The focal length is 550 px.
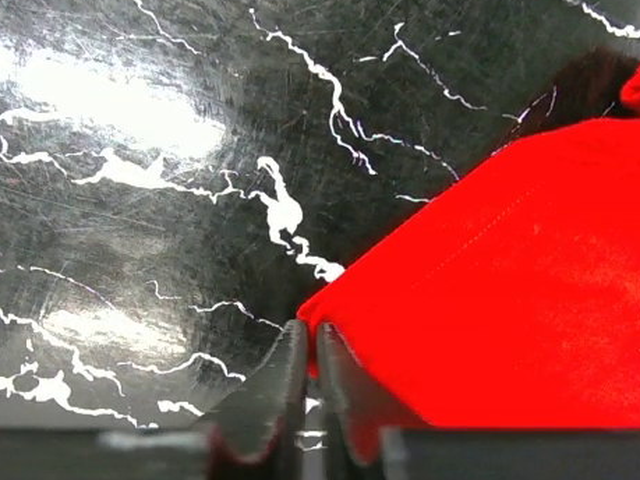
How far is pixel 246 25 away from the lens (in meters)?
0.133

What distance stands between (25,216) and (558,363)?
15.8cm

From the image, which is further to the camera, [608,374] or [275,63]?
[608,374]

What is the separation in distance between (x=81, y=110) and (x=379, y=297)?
0.092 meters

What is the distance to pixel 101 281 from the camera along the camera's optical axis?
14.3cm

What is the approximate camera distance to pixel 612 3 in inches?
5.59

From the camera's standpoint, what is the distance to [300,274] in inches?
5.86

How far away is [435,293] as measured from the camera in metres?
0.159

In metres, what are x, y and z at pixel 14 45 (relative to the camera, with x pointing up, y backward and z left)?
(0.046, -0.129, 0.072)

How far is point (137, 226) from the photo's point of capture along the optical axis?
0.463 feet

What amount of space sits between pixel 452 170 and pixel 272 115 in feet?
0.163

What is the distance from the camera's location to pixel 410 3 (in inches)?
5.38

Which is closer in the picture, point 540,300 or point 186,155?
point 186,155

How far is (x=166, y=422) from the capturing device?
0.507 ft

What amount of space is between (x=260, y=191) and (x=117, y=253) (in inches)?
1.60

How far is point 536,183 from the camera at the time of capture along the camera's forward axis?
0.509 ft

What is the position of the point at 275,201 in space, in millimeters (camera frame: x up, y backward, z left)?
(10, -144, 12)

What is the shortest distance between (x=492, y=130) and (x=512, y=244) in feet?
0.113

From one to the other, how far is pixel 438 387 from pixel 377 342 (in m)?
0.026

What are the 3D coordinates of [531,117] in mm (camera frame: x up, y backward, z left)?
(32, -146, -56)
